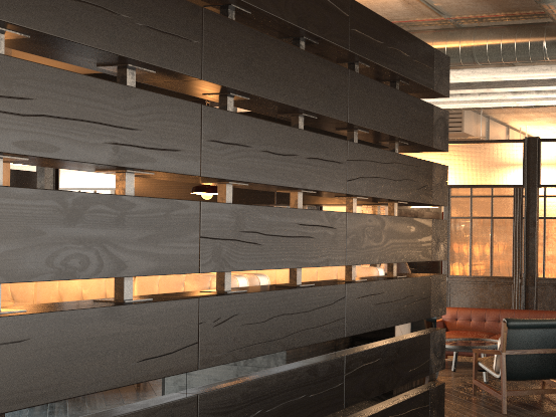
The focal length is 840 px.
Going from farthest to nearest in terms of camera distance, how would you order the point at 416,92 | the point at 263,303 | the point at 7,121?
1. the point at 416,92
2. the point at 263,303
3. the point at 7,121

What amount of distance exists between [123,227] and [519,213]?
881cm

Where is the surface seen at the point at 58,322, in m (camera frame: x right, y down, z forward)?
(-0.66, 0.37, 2.97)

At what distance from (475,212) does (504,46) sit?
5932 mm

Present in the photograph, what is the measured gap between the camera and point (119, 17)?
3213mm

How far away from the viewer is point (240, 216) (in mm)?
3794

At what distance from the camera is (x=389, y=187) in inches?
199

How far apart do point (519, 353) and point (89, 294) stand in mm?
3585

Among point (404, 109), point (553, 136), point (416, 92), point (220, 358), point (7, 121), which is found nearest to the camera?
point (7, 121)

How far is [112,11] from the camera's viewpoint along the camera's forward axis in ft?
10.5

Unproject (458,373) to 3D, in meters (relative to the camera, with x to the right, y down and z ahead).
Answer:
(1.90, 1.78, 8.83)

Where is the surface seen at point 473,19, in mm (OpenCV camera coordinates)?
(1420, -1421, 6173)

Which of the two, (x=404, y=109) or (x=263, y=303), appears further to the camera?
(x=404, y=109)

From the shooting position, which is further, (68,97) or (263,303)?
(263,303)

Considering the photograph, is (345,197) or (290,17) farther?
(345,197)

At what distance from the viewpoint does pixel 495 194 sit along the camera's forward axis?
37.4 feet

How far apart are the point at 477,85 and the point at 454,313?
383cm

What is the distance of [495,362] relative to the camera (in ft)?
22.9

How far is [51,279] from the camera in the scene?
2.95 meters

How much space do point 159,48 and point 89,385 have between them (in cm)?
124

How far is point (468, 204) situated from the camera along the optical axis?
38.1 feet

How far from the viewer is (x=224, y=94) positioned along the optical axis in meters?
3.90

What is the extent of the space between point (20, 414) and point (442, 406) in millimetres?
3518
